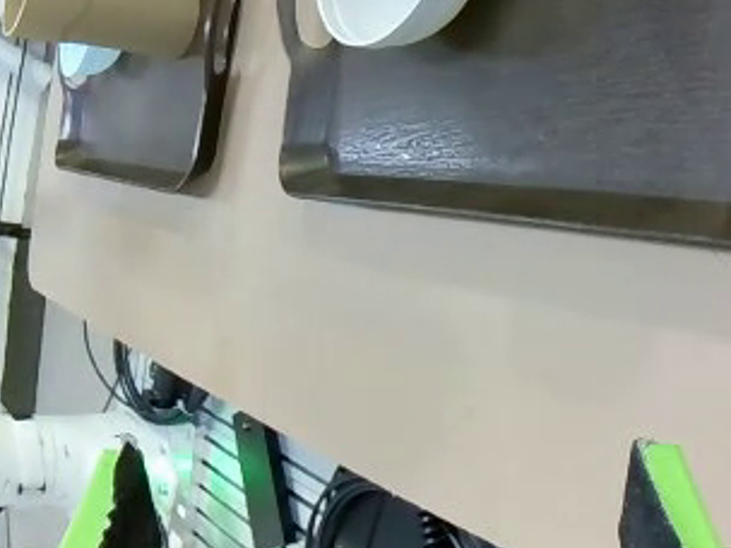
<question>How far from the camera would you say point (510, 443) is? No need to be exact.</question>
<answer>Around 42 centimetres.</answer>
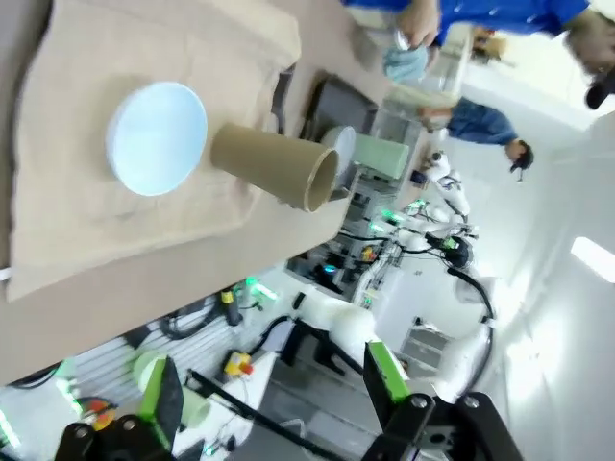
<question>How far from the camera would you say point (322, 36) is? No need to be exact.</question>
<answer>Around 58 centimetres.</answer>
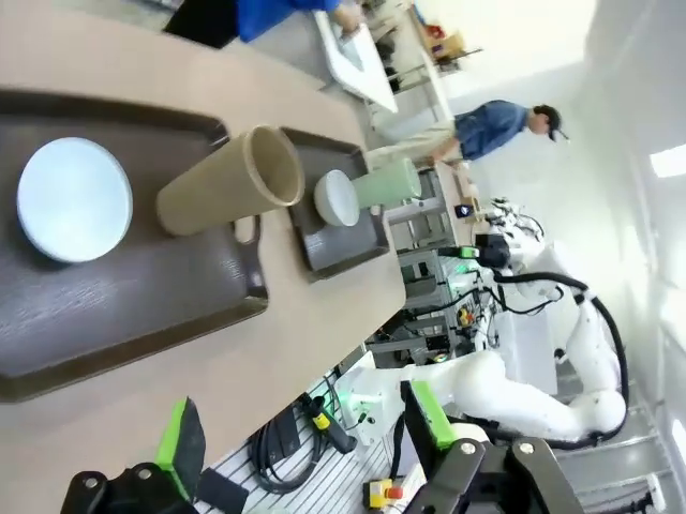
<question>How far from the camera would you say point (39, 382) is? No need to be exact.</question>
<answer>Around 25 centimetres.</answer>
